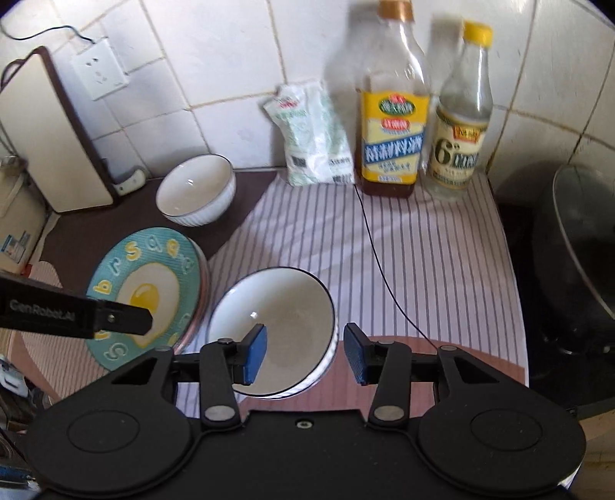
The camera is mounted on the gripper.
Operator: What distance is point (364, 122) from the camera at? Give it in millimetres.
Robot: I'd say 286 mm.
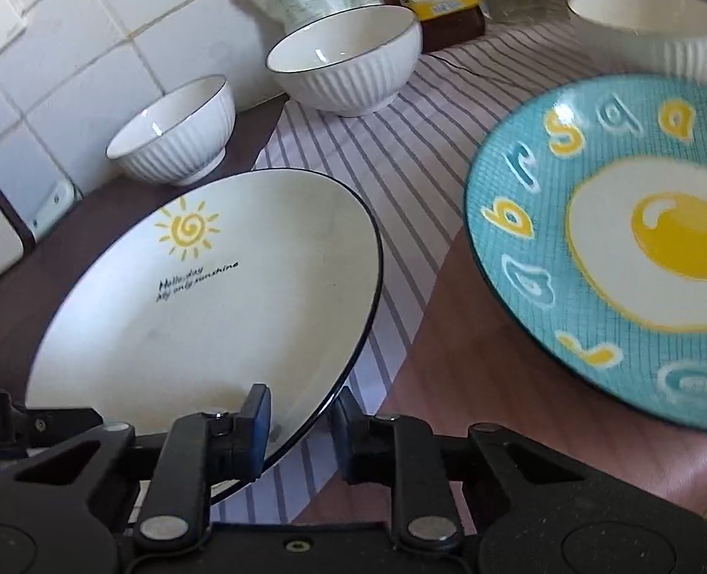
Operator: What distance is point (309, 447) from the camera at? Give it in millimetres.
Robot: I'd say 160 mm.
